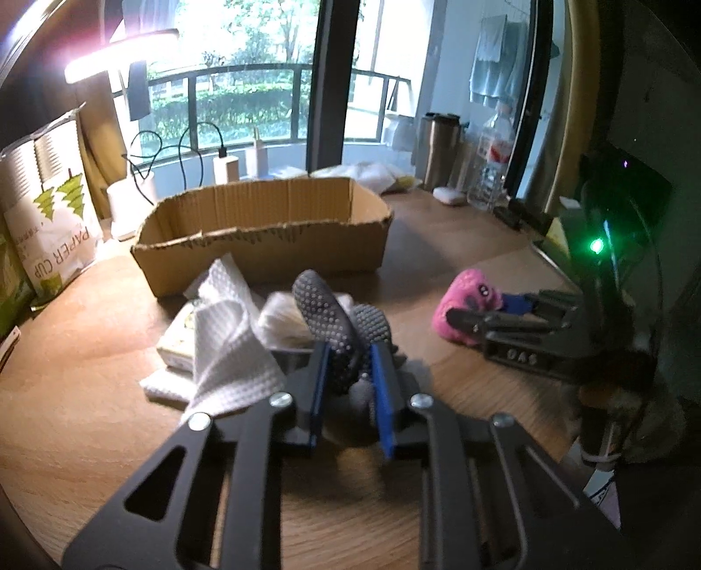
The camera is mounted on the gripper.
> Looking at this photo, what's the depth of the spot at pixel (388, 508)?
The camera is 12.3 cm from the spot at pixel (388, 508).
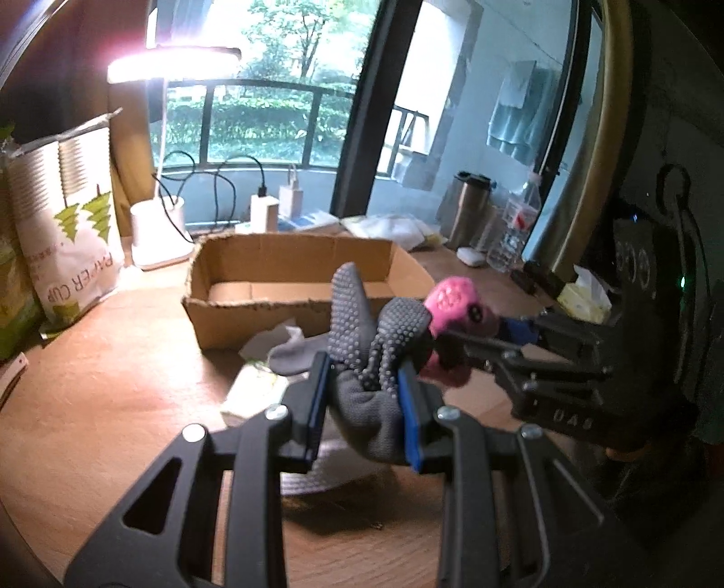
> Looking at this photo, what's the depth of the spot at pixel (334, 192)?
The camera is 65.4 cm from the spot at pixel (334, 192).
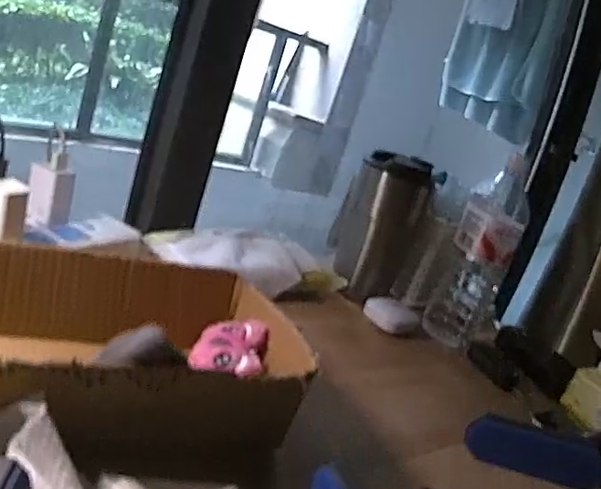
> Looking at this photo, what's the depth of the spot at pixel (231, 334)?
The camera is 37.6 cm from the spot at pixel (231, 334).
